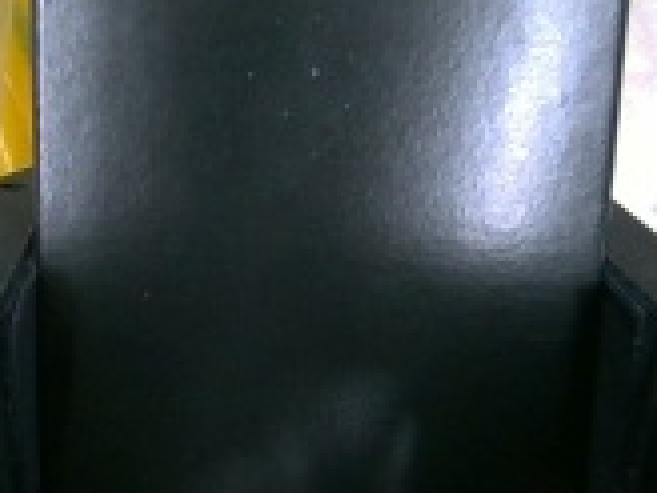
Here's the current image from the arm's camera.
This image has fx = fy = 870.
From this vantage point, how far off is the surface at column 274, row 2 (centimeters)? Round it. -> 8 cm
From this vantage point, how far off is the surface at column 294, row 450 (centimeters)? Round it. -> 9 cm
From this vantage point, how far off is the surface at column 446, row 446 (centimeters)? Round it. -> 9 cm
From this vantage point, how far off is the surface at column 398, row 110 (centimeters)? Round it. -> 8 cm
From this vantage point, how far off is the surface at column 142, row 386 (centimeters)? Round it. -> 9 cm
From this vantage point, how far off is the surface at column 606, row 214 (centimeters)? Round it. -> 9 cm
